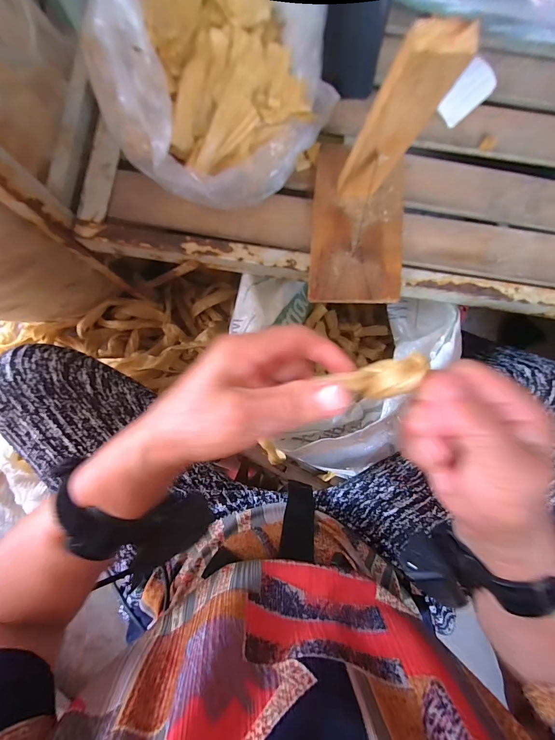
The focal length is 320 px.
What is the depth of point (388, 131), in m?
0.230
